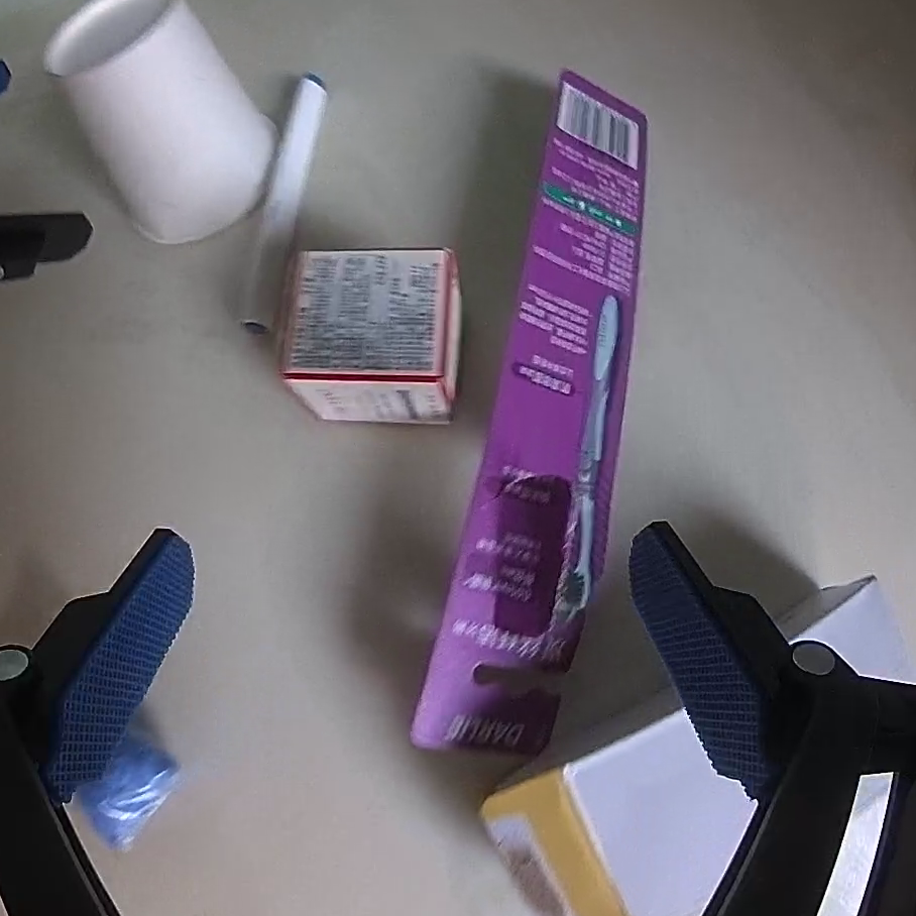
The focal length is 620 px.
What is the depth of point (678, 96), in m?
0.225
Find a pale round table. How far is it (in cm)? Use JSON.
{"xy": [859, 321], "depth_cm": 18.1}
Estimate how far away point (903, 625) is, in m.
0.142
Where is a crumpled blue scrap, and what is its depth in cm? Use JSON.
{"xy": [132, 795], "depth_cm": 13.8}
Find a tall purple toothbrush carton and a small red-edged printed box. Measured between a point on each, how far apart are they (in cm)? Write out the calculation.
Tall purple toothbrush carton: pixel (556, 422), depth ≈ 16.8 cm
Small red-edged printed box: pixel (374, 331), depth ≈ 15.9 cm
Gap across the image ≈ 5.5 cm
Depth gap = 16.8 - 15.9 = 0.9 cm
Distance = √(gap across the image² + depth gap²) = √(5.5² + 0.9²) = 5.6 cm
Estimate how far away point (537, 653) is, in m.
0.151
